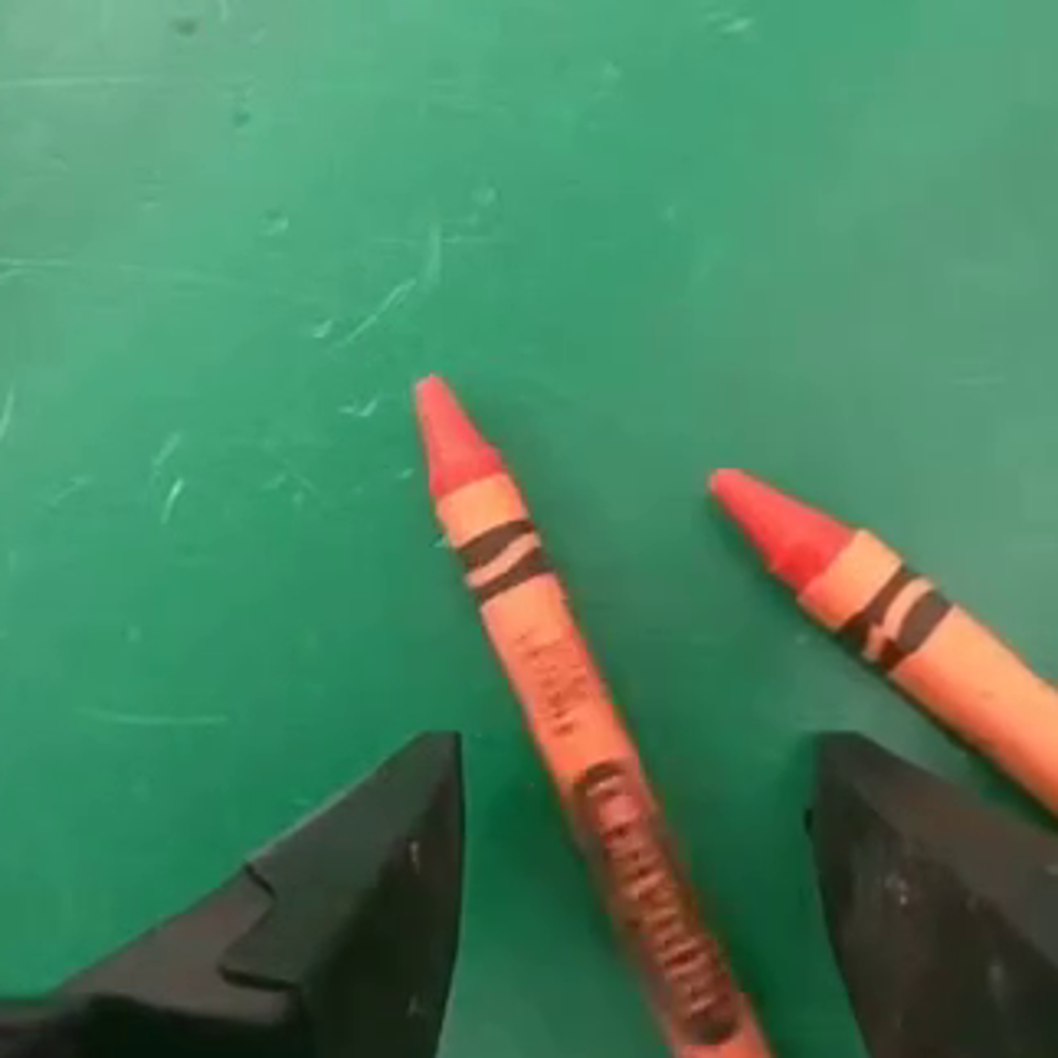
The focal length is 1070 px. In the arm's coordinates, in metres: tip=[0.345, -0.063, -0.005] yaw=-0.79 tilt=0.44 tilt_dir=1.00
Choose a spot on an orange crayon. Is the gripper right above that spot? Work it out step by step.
Orange crayon: at (587, 751)
Going straight down, the gripper lands at: (641, 780)
Gap right in the image: about -0.005 m
Gap up in the image: about 0.004 m
Image right, in the arm's axes = (cos(yaw), sin(yaw)) = (cos(-0.79), sin(-0.79)) = (0.704, -0.710)
Image up, in the arm's axes = (-sin(yaw), cos(yaw)) = (0.710, 0.704)
Move = gap right * image right + gap up * image up = -0.005 * (0.704, -0.710) + 0.004 * (0.710, 0.704) = (-0.001, 0.006) m
Goal = tip + move = (0.345, -0.063) + (-0.001, 0.006) = (0.344, -0.057) m
Distance to move = sqrt((-0.001)^2 + 0.006^2) = 0.006 m
Lined up (within 0.02 m)? 0.006 < 0.02, so yes
